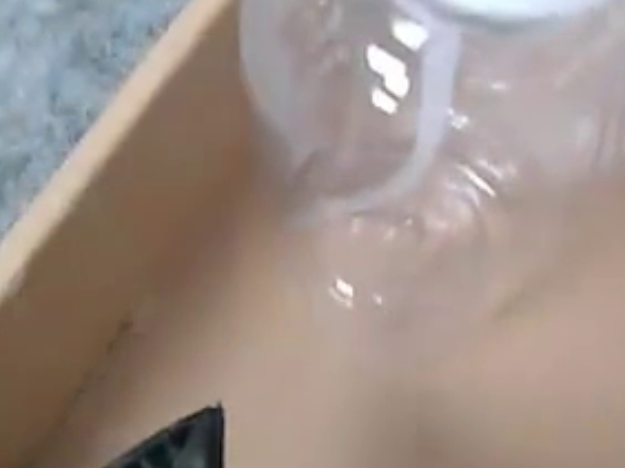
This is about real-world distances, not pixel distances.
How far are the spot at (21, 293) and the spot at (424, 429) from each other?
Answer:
approx. 3.1 inches
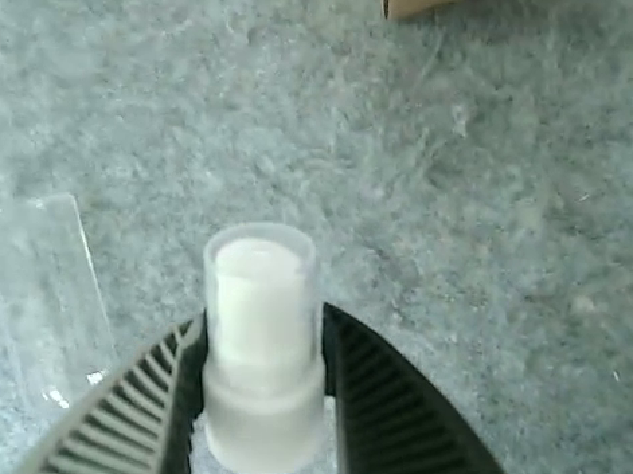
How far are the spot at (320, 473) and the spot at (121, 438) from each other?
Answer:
approx. 7.7 inches
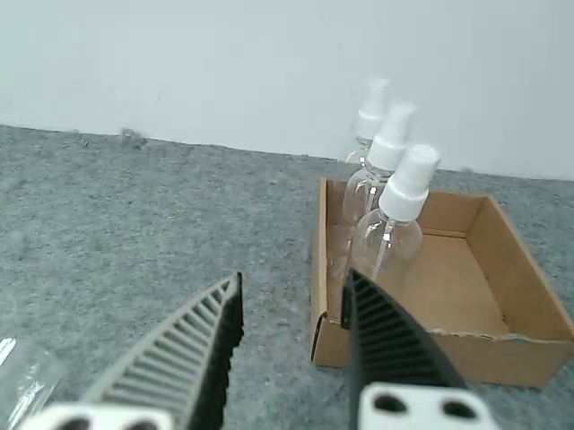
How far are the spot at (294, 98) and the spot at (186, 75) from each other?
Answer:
approx. 5.3 inches
